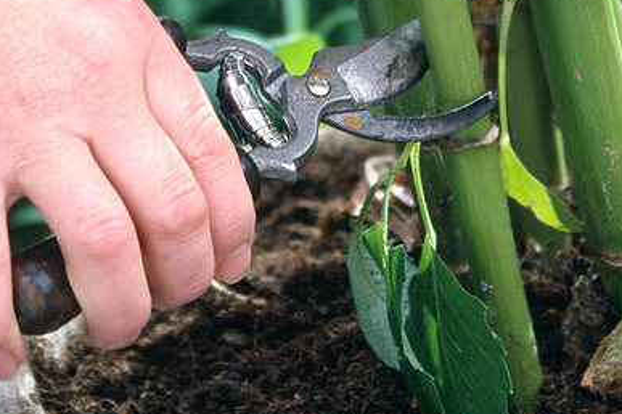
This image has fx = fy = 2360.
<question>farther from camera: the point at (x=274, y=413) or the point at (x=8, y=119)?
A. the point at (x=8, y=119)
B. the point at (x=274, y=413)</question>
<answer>B</answer>
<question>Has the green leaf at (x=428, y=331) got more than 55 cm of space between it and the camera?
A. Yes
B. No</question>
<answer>A</answer>
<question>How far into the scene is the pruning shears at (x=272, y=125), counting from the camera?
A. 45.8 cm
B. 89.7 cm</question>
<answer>B</answer>
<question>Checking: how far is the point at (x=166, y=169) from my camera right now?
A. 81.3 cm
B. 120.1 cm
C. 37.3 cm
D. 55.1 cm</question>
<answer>A</answer>
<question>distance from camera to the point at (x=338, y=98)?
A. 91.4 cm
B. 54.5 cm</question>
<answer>A</answer>
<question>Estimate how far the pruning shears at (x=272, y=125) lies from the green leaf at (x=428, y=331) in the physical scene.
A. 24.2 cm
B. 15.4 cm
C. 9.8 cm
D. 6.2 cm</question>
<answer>C</answer>
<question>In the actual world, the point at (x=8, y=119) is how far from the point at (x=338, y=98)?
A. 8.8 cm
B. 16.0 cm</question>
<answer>B</answer>
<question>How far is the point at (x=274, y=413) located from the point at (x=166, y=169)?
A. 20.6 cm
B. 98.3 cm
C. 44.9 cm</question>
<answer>A</answer>
